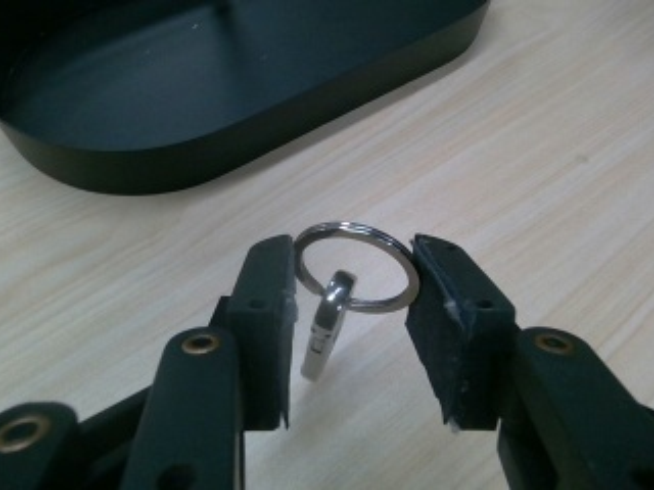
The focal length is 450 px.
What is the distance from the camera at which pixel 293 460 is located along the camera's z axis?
15.2cm

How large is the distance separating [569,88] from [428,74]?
81 millimetres

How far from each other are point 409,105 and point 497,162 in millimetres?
55

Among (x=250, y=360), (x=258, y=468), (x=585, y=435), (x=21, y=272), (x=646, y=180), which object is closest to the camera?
(x=585, y=435)

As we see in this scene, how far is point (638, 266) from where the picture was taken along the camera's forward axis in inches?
7.96

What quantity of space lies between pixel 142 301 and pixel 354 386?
89 millimetres

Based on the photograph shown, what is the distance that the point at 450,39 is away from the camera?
0.24 meters

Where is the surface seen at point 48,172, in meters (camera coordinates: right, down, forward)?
(-0.125, -0.033, 0.193)

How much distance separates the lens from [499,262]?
7.75 inches

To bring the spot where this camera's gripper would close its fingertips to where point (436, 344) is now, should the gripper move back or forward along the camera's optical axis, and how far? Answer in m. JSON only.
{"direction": "back", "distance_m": 0.025}

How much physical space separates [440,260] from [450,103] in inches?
6.92

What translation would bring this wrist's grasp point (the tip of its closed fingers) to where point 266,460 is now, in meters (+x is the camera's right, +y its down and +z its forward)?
(-0.026, 0.066, 0.037)

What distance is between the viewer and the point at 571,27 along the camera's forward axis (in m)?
0.29

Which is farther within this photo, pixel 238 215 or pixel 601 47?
pixel 601 47

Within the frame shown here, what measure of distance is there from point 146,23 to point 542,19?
24.6 centimetres

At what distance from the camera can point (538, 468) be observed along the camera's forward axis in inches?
2.58

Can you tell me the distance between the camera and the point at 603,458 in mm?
50

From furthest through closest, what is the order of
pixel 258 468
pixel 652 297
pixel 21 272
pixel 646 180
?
pixel 646 180, pixel 652 297, pixel 21 272, pixel 258 468

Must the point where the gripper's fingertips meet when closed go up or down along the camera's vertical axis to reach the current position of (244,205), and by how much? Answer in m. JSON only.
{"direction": "up", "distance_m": 0.026}

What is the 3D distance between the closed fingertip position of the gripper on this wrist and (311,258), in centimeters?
7.6

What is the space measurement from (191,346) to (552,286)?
0.561 ft

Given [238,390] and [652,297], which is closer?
[238,390]

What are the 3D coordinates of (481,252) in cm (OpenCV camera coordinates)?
(6.8, 0.3, 19.8)

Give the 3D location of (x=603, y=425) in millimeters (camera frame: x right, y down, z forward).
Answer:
(34, 22, 55)

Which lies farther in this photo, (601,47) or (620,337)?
(601,47)

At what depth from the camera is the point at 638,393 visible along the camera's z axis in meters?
0.17

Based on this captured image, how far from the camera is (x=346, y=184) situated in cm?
21.0
